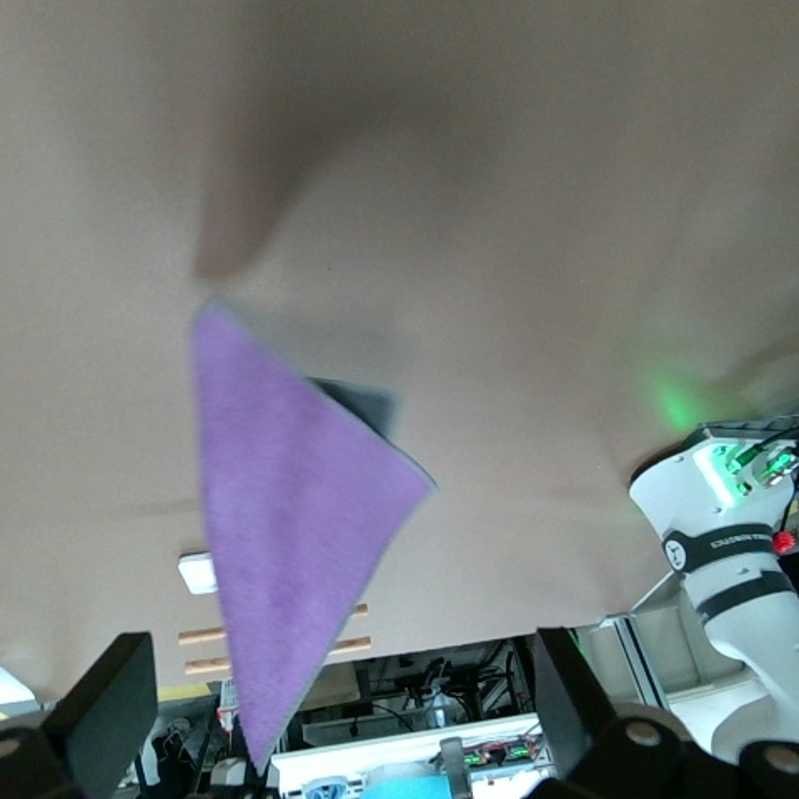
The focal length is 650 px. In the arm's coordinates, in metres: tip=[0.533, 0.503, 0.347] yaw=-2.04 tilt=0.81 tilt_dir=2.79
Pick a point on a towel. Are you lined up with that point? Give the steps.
Towel: pixel (288, 518)
Where the gripper would land if it went straight down: (287, 47)
Error right in the image ≈ -0.033 m
Error up in the image ≈ -0.184 m
Image right, in the arm's axes = (cos(yaw), sin(yaw)) = (cos(-2.04), sin(-2.04)) = (-0.452, -0.892)
Image up, in the arm's axes = (-sin(yaw), cos(yaw)) = (0.892, -0.452)
Move = error right * image right + error up * image up = -0.033 * (-0.452, -0.892) + (-0.184) * (0.892, -0.452) = (-0.149, 0.113) m
Target = tip + move = (0.533, 0.503) + (-0.149, 0.113) = (0.384, 0.616) m
Distance to move = sqrt((-0.149)^2 + 0.113^2) = 0.187 m
Lined up (within 0.02 m)? 0.187 >= 0.02, so no
